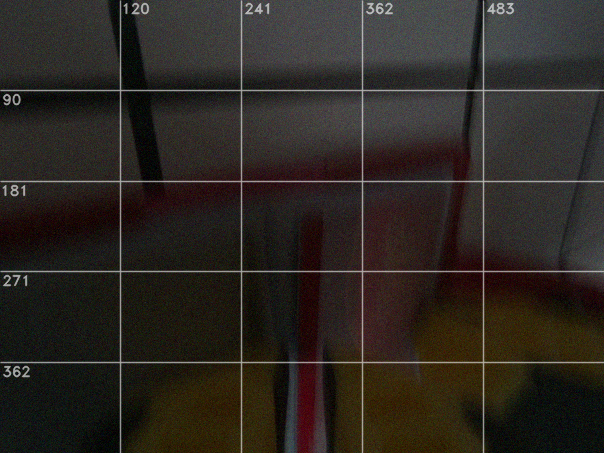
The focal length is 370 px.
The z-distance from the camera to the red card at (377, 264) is 103 millimeters.
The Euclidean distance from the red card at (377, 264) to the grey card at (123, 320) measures 64 millimeters.
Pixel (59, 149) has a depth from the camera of 63 millimeters.
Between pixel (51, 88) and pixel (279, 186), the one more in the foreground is pixel (51, 88).
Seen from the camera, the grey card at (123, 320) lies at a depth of 70 millimeters.
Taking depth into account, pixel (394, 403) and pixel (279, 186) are 50 millimeters apart.
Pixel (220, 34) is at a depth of 71 millimeters.
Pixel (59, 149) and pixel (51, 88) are 10 millimeters apart.
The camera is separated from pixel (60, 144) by 63 millimeters.
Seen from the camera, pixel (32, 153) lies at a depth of 61 millimeters.
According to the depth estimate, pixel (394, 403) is 70 millimeters from the camera.
